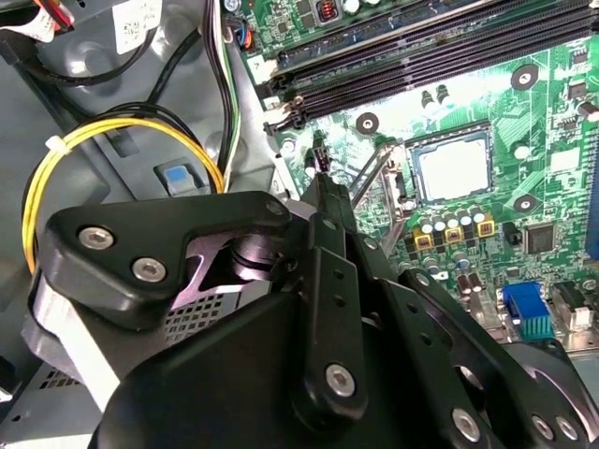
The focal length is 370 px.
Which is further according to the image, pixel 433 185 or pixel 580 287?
pixel 580 287

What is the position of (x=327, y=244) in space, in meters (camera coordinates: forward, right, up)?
(0.109, 0.008, -0.007)

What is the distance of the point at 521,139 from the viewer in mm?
192

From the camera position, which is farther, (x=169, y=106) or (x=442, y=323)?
(x=169, y=106)

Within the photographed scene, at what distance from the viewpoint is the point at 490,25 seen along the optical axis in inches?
6.32

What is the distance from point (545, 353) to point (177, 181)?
0.236 m

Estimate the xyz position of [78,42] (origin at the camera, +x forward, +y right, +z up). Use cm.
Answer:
(19.0, -11.5, 9.4)

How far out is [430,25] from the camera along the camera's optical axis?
158 millimetres

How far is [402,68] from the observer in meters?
0.171

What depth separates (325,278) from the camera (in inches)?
3.51

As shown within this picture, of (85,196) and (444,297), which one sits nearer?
(444,297)

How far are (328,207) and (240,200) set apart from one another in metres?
0.042

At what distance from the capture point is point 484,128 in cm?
18.7

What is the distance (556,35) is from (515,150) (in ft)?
0.180

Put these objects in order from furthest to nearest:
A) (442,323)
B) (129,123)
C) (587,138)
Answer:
(587,138) > (129,123) > (442,323)

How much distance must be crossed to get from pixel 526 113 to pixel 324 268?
15.6cm

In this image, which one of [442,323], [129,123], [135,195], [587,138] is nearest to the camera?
[442,323]

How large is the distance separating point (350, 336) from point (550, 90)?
173 millimetres

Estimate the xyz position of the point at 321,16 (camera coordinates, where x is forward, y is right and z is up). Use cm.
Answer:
(15.8, 1.0, 8.9)

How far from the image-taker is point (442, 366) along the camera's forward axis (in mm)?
78

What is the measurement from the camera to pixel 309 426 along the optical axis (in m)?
0.060

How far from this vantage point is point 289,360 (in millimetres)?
71
